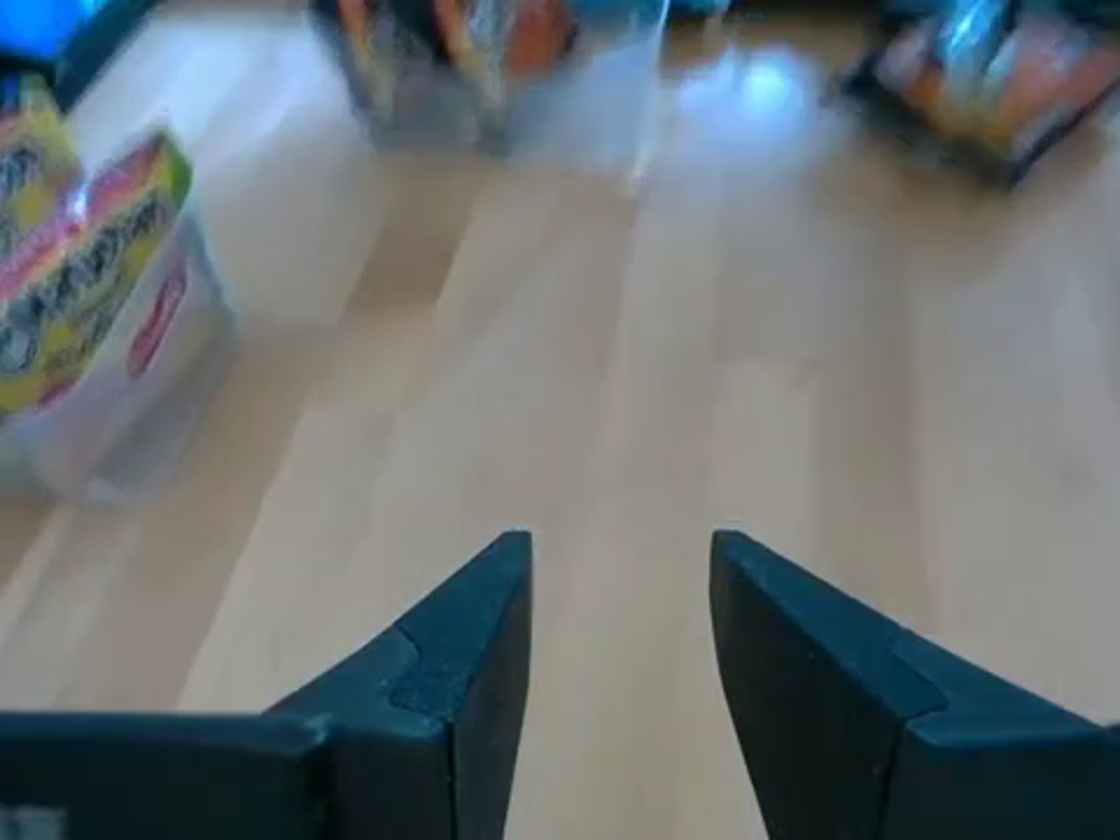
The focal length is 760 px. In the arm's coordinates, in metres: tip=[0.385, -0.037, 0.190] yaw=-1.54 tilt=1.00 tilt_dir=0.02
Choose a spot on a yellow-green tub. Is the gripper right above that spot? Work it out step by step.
Yellow-green tub: at (5, 278)
Going straight down, the gripper lands at: (576, 818)
Error right in the picture ≈ -0.200 m
Error up in the picture ≈ 0.151 m
Picture right, in the arm's axes = (cos(yaw), sin(yaw)) = (cos(-1.54), sin(-1.54)) = (0.031, -1.000)
Picture up, in the arm's axes = (-sin(yaw), cos(yaw)) = (1.000, 0.031)
Move = error right · picture right + error up · picture up = -0.200 · (0.031, -1.000) + 0.151 · (1.000, 0.031) = (0.145, 0.205) m
Target = tip + move = (0.385, -0.037) + (0.145, 0.205) = (0.530, 0.168) m
Length of the move = √(0.145² + 0.205²) = 0.251 m
Lined up (within 0.02 m)? 0.251 ≥ 0.02, so no
